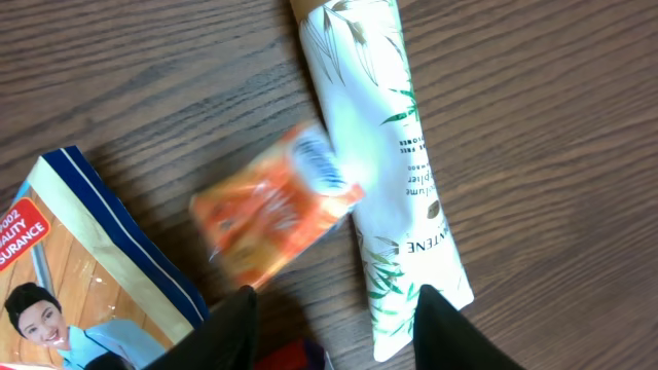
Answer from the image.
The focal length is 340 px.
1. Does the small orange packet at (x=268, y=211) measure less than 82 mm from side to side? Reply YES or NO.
YES
